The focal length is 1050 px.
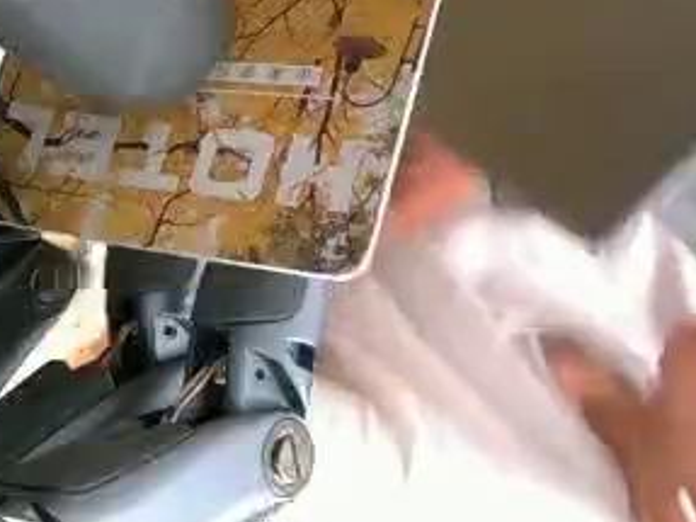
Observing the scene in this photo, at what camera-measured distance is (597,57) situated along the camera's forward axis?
0.399 metres

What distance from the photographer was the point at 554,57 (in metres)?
0.407

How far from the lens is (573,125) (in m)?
0.386

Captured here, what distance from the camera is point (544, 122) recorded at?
392 mm
